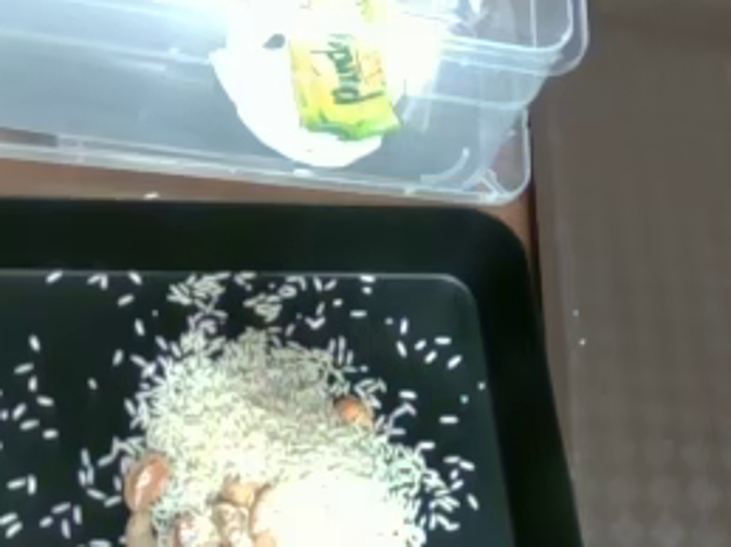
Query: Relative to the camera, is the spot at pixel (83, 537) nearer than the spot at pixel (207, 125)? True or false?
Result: True.
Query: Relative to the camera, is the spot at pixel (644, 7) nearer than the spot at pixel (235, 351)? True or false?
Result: False.
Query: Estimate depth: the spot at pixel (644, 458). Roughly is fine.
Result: About 38 centimetres.
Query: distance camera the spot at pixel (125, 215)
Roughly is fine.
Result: About 36 centimetres.
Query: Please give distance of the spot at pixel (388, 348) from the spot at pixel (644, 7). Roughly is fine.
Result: About 26 centimetres.
